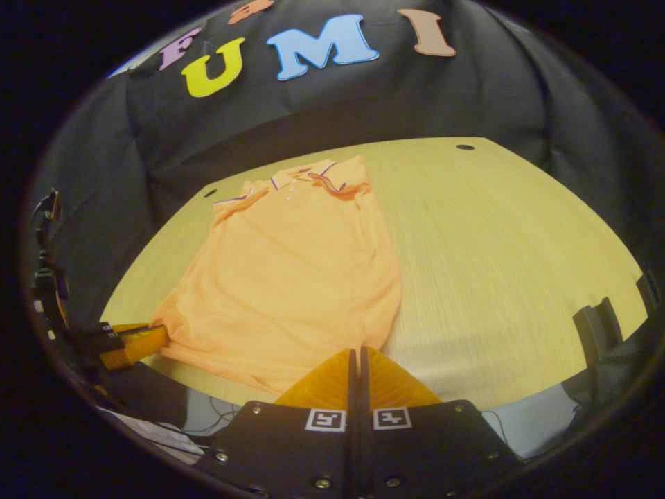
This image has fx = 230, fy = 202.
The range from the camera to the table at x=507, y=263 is 19 centimeters.
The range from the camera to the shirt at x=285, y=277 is 26 centimeters.
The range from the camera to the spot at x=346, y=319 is 20 centimeters.
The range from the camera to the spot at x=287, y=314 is 22 centimeters.
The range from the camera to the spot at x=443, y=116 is 53 centimeters.
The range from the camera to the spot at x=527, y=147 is 46 centimeters.
